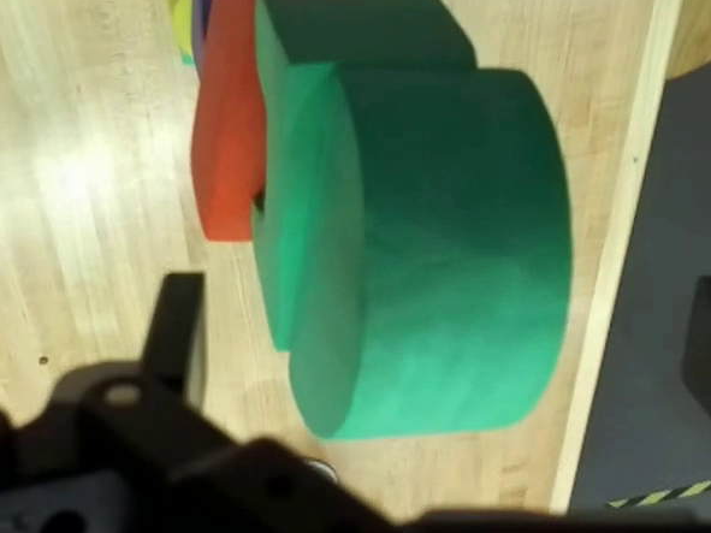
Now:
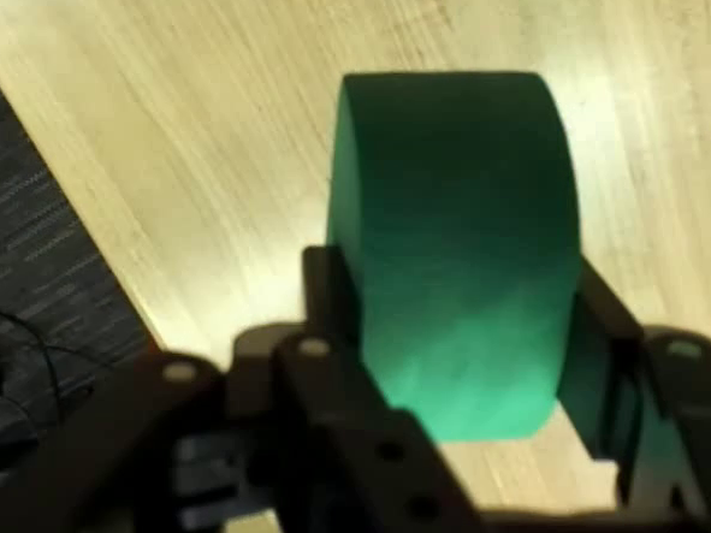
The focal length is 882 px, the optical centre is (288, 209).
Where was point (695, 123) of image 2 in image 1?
[143, 206]
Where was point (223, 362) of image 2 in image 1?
out of view
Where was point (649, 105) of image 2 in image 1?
[111, 189]
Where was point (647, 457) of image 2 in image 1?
on the gripper
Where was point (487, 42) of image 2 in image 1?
out of view
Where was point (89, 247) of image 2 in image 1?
out of view
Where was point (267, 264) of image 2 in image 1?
out of view
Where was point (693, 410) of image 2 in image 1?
on the gripper
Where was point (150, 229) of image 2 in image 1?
out of view
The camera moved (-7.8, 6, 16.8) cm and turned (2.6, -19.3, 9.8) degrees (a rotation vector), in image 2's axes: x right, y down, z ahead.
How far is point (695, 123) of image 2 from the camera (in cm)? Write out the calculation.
Match in image 1: (143, 206)
Lens distortion: small
Without the rotation = (143, 206) rotated by (-2.6, 19.3, -9.8) degrees = (447, 245)
Parallax in x = 447 − 695 = -248 px
Pixels from centre = 447 − 288 = 159 px
Depth = (focal length × move right − pixels from centre × move ahead) / parallax = (882 × (-7.8) − 159 × 16.8) / (-248) = (-6879.6 − 2671.2) / (-248) = -9550.8 / (-248) = 38.5 cm
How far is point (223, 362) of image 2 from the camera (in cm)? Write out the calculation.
Match in image 1: out of view, so can't triangulate
Estimated depth ≈ 44.7 cm
